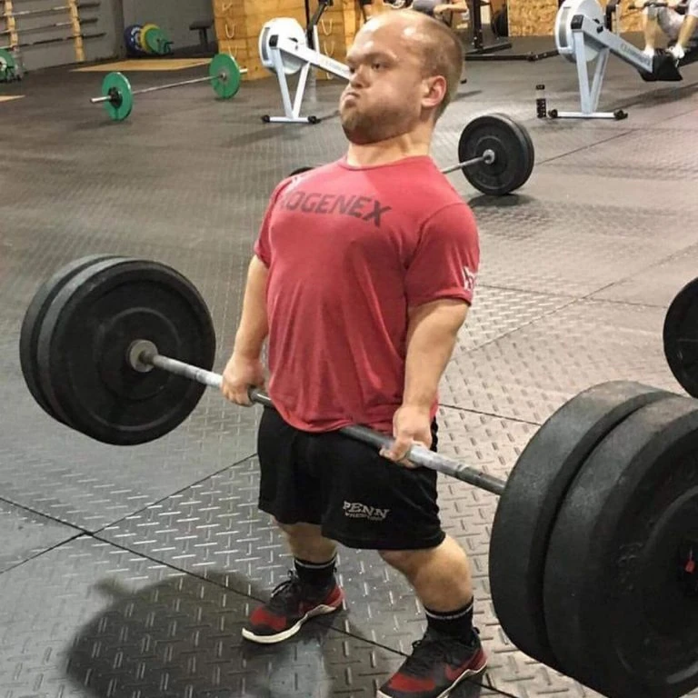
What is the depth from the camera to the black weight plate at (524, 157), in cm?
444.9
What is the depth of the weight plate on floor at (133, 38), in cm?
1273.4
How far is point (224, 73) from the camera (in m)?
8.383
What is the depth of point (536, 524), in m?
1.211
